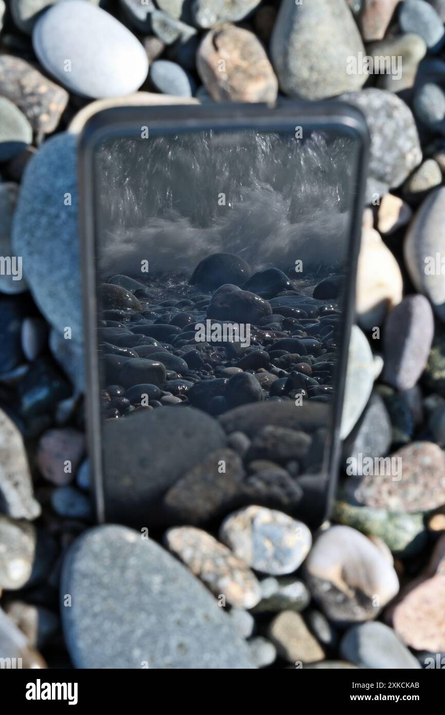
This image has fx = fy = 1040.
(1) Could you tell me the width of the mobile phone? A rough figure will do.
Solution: about 7 cm
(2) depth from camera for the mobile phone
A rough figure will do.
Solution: about 29 cm
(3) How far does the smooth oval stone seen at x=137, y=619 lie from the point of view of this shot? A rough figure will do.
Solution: about 29 cm
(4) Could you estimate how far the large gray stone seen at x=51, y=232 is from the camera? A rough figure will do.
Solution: about 32 cm
